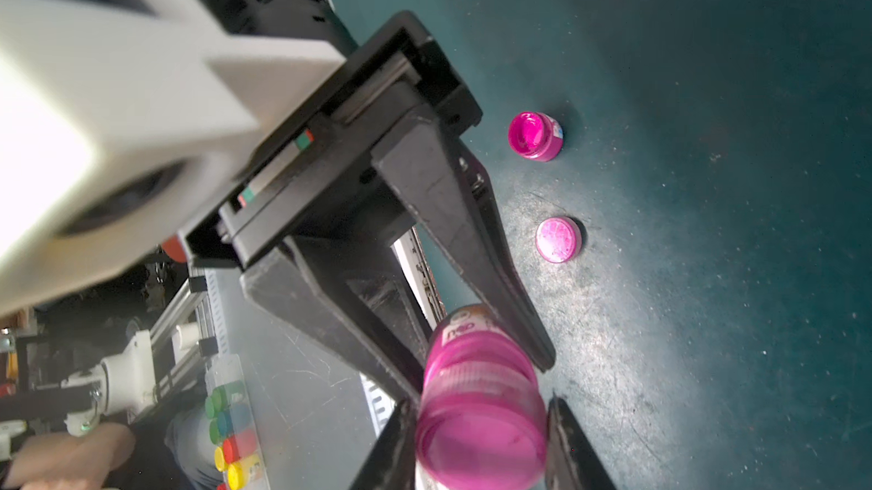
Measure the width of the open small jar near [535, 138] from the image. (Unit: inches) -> Roughly 1.6 inches.
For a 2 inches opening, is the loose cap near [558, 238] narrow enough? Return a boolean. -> true
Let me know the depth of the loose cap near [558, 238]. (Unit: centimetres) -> Roughly 27.8 centimetres.
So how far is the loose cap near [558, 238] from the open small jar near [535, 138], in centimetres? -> Estimated: 7.2 centimetres.
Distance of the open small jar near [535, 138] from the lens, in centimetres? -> It's about 27.4 centimetres away.
